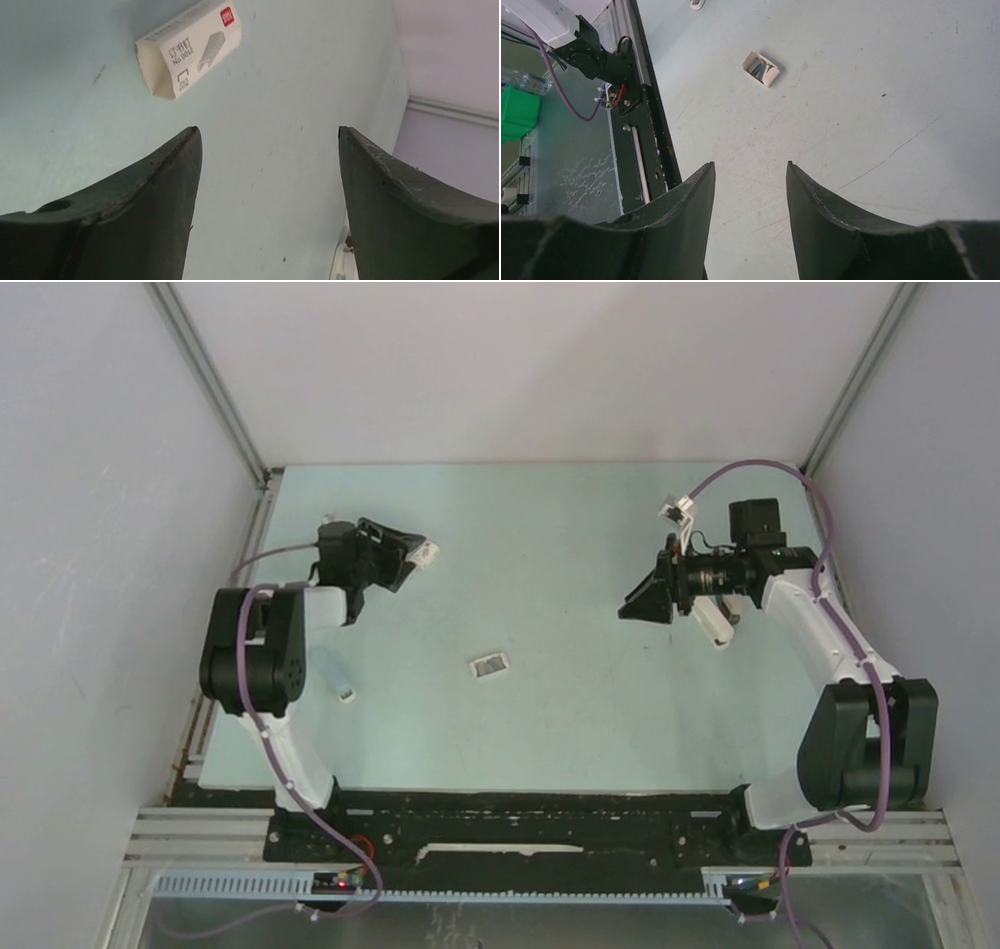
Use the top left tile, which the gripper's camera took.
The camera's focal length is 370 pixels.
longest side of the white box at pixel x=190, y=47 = 5.6 cm.
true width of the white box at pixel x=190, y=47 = 3.0 cm.
